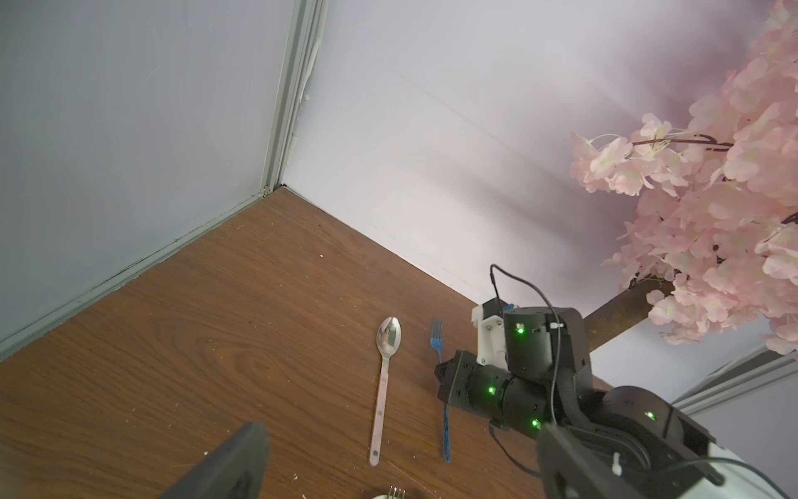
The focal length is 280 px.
(1) Left or right: which way must the jaws travel to line up with the silver spoon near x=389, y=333?
Solution: left
(2) Is the silver spoon beyond where the jaws end up after a 400 millimetres advance along their pointing direction? Yes or no?
Solution: no
